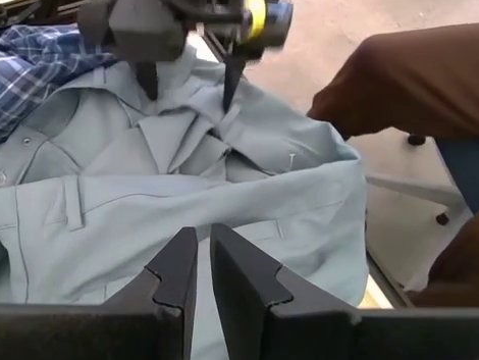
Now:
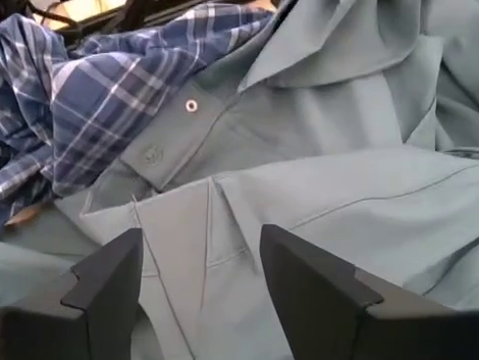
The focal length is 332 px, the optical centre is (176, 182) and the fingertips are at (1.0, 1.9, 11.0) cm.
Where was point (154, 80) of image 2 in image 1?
[40, 82]
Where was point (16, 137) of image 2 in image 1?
out of view
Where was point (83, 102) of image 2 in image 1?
out of view
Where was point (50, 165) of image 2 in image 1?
out of view
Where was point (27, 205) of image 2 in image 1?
out of view
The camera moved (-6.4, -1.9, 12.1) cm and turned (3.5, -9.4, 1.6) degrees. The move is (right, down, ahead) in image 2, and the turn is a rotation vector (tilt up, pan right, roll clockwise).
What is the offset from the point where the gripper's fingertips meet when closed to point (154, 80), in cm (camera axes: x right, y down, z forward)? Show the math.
In image 1: (40, 82)
Lens distortion: small
Without the rotation = (40, 82) rotated by (-3.5, 9.4, -1.6) degrees = (99, 111)
Shift in x = 99 - 154 = -55 px
Pixels from centre = 99 - 176 = -77 px
Depth = (focal length × move right - pixels from centre × move ahead) / shift = (332 × (-6.4) - (-77) × 12.1) / (-55) = (-2124.8 - (-931.7)) / (-55) = -1193.1 / (-55) = 21.7 cm
Right of the camera = (x - centre x) × depth / focal length = (154 - 176) × 21.7 / 332 = -1.4 cm
Down from the camera = (y - centre y) × depth / focal length = (80 - 182) × 21.7 / 332 = -6.7 cm
From the fingertips = (right, down, depth) - fingertips = (-1.4, -6.7, 21.7) - (1.0, 1.9, 11.0) = (-2.4, -8.6, 10.7) cm
Would closing now pinch that exact spot? no
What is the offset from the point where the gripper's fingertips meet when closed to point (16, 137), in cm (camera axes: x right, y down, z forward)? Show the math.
In image 1: out of view, so can't triangulate
Depth ≈ 27.8 cm
Right of the camera ≈ -13.5 cm
Down from the camera ≈ -3.9 cm
From the fingertips = (right, down, depth) - fingertips = (-13.5, -3.9, 27.8) - (1.0, 1.9, 11.0) = (-14.5, -5.8, 16.8) cm
Would closing now pinch that exact spot? no
